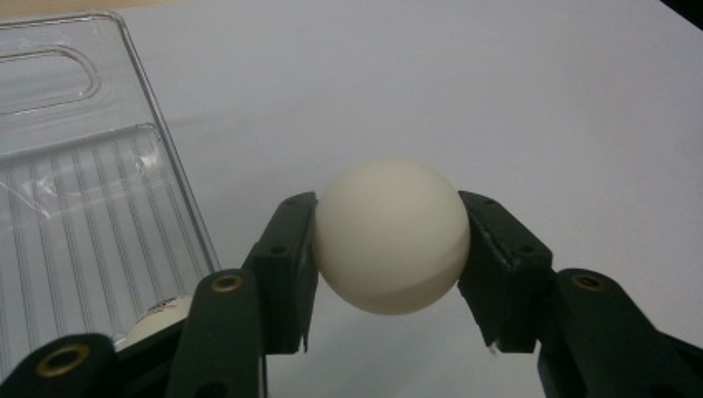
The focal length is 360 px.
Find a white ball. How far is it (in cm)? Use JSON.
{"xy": [392, 219], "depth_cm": 7.1}
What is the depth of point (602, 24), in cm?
39.1
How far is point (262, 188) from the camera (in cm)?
21.6
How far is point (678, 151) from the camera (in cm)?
30.4
